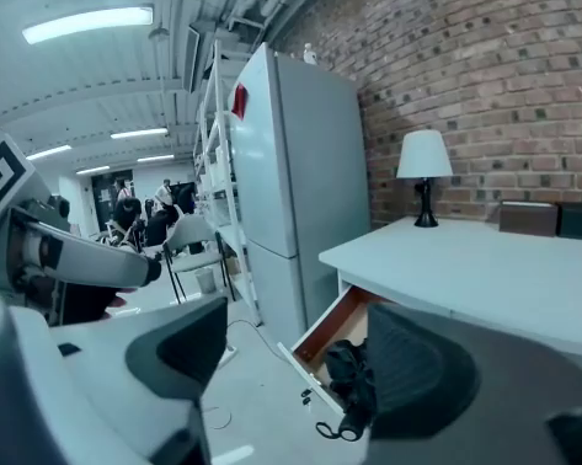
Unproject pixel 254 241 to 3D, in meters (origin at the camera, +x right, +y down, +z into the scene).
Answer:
(-0.195, 0.051, 0.974)

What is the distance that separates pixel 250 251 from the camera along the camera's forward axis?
1.080m

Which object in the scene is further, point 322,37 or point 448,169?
point 322,37

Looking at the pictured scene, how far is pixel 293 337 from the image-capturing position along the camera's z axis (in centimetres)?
88.2

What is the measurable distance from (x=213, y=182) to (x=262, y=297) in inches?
46.33

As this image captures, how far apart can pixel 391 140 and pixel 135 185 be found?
16.634 feet

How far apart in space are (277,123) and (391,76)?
0.685 meters

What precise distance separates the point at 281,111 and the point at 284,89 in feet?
0.323

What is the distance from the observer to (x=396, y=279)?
0.366 m

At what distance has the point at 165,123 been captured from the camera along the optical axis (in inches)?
131.73

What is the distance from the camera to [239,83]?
2.308 feet

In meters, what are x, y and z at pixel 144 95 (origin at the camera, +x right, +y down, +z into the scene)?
(-2.547, -2.259, 2.177)

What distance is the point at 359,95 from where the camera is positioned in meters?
0.854

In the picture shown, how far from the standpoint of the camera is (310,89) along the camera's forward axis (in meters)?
0.635

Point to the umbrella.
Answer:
(353, 384)

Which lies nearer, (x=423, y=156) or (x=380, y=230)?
(x=423, y=156)

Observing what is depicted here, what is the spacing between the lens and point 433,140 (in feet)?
1.660

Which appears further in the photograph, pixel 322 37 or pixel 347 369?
pixel 322 37
